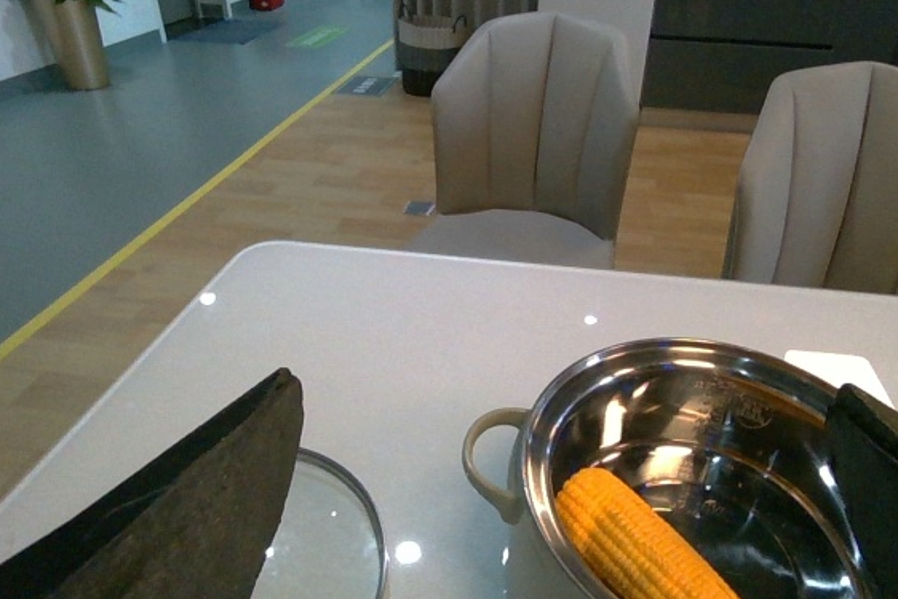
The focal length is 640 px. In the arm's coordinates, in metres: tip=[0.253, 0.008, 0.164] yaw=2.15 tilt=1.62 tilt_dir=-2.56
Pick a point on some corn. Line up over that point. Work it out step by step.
Corn: at (657, 559)
Spot straight below the gripper: below the image
Gap right in the image ~ 0.080 m
Gap up in the image ~ 0.147 m
Image right, in the arm's axes = (cos(yaw), sin(yaw)) = (cos(2.15), sin(2.15)) = (-0.547, 0.837)
Image up, in the arm's axes = (-sin(yaw), cos(yaw)) = (-0.837, -0.547)
Move = gap right * image right + gap up * image up = 0.080 * (-0.547, 0.837) + 0.147 * (-0.837, -0.547) = (-0.167, -0.013) m
Target = tip + move = (0.253, 0.008) + (-0.167, -0.013) = (0.086, -0.005) m
Length of the move = sqrt((-0.167)**2 + (-0.013)**2) = 0.168 m
Already lined up (within 0.02 m)? 0.168 >= 0.02, so no
